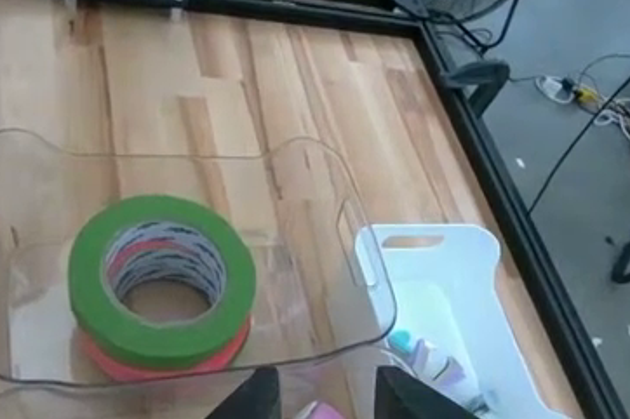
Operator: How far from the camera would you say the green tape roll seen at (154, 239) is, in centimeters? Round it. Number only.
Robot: 40
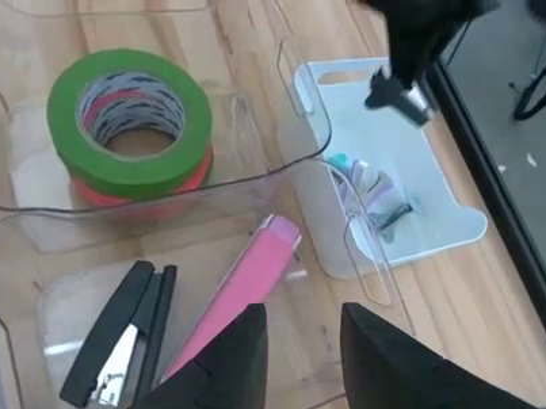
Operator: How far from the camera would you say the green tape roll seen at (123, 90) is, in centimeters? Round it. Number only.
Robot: 36
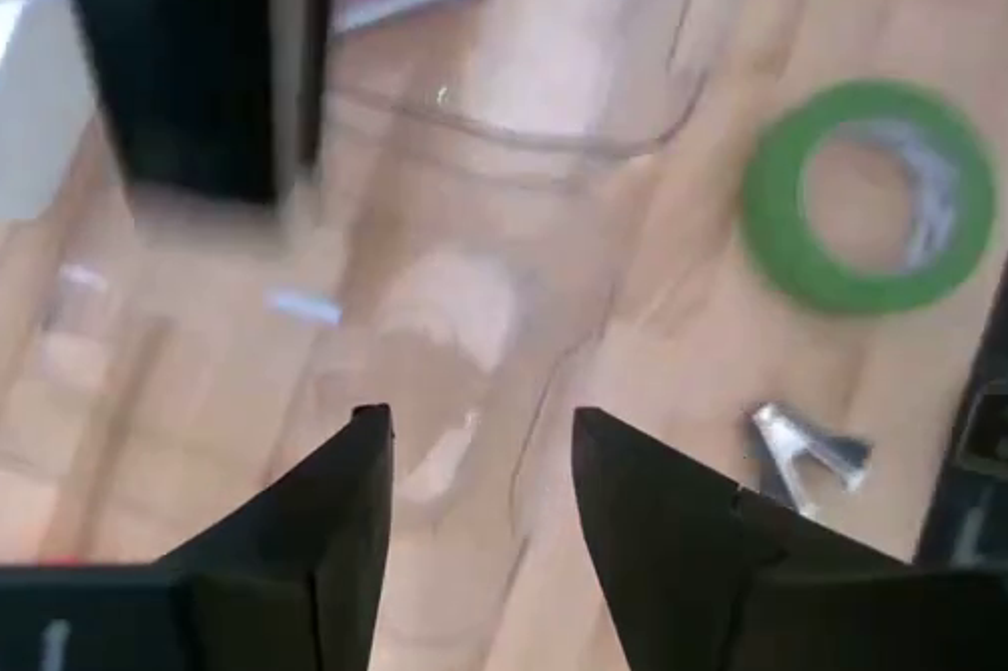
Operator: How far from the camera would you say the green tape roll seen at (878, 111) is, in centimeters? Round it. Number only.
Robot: 33
